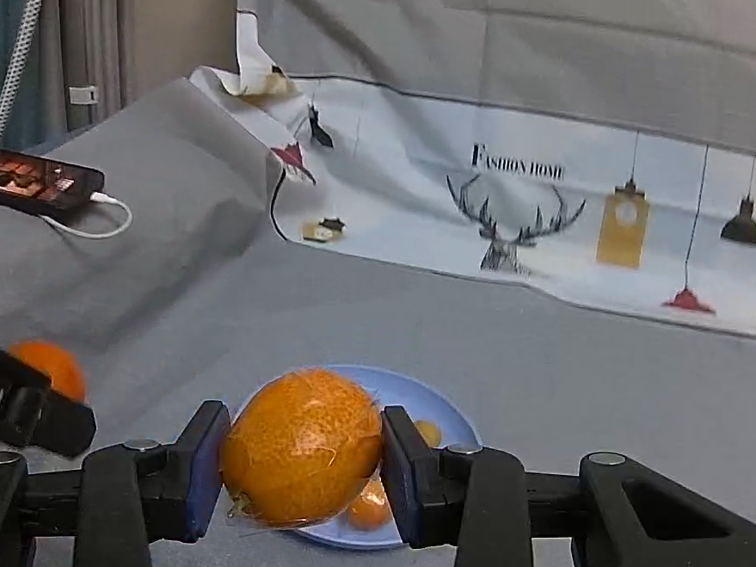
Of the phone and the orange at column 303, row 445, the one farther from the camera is the phone.
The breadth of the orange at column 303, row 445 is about 2.8 cm.
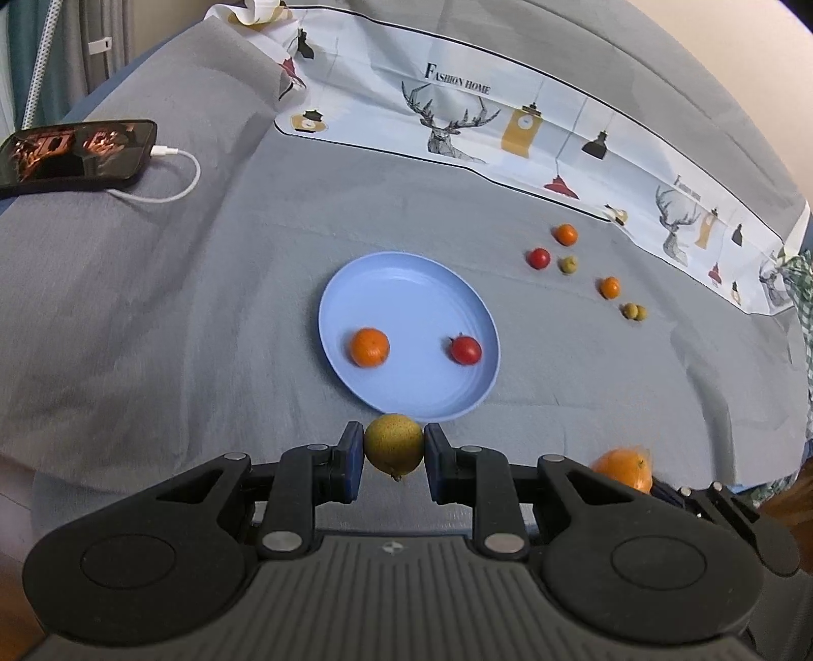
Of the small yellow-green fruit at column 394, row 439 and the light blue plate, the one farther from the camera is the light blue plate.
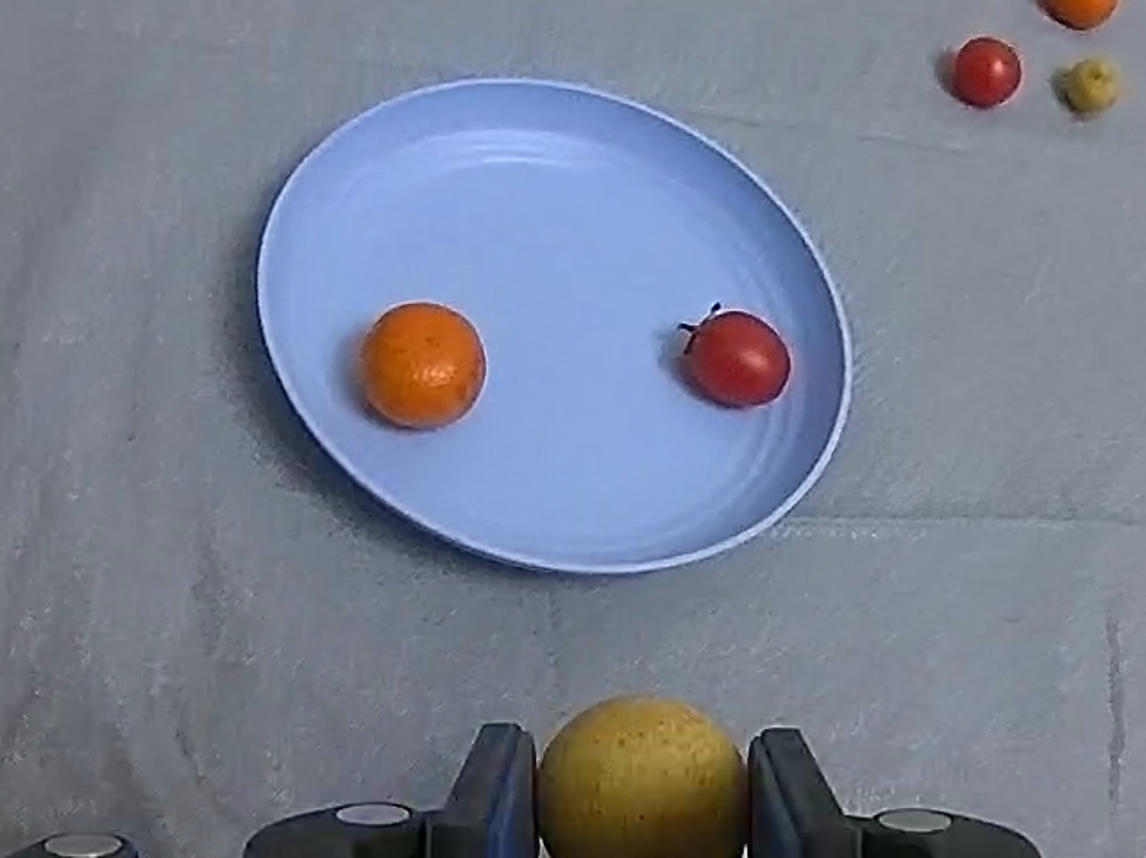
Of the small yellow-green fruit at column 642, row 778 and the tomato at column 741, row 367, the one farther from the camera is the tomato.
